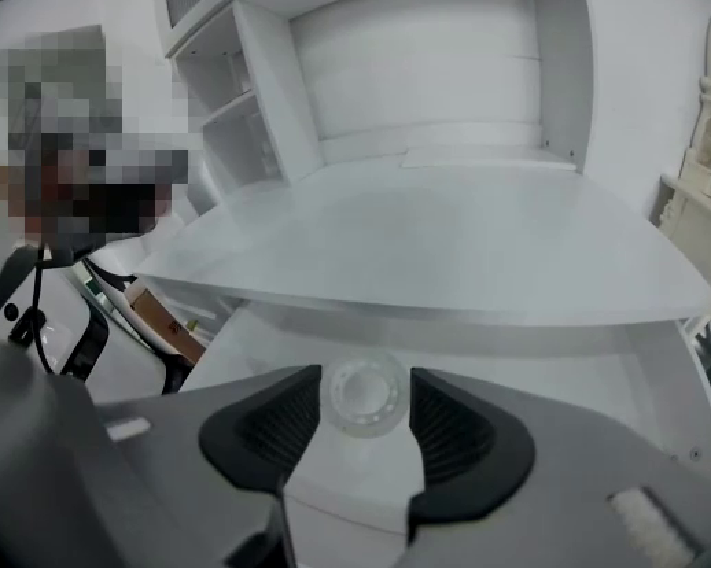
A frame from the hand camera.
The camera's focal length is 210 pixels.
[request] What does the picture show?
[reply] A gripper with black fingertips holds a small, round, translucent object in front of white furniture with a broad flat surface and side shelves.
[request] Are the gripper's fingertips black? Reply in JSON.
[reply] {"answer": "yes"}
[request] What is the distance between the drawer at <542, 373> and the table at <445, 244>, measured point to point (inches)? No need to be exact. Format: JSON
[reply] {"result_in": 8}
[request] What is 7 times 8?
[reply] 7 times 8 is 56.
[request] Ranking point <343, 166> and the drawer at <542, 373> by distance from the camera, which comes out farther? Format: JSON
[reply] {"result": "point <343, 166>"}
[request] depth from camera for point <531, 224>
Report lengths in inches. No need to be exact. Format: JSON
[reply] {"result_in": 7}
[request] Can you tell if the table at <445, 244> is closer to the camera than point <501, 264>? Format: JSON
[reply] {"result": false}
